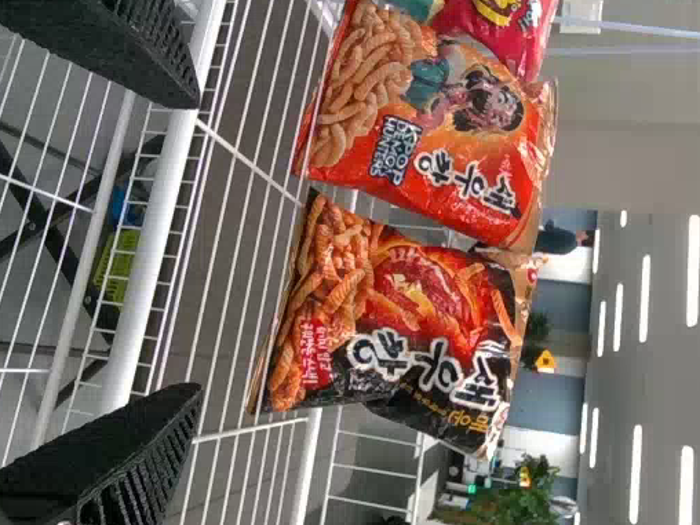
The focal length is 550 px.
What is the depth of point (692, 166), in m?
1.76
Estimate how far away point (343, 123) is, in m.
0.43
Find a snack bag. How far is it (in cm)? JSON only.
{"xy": [427, 126], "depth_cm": 43.2}
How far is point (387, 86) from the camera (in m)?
0.43
